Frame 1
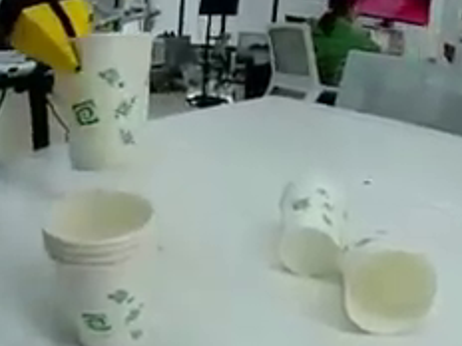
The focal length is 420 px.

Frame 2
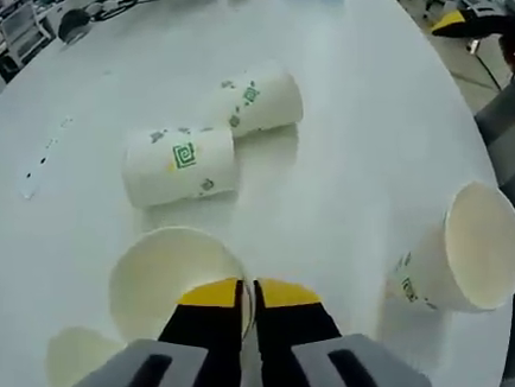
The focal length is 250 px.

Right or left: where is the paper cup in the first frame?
right

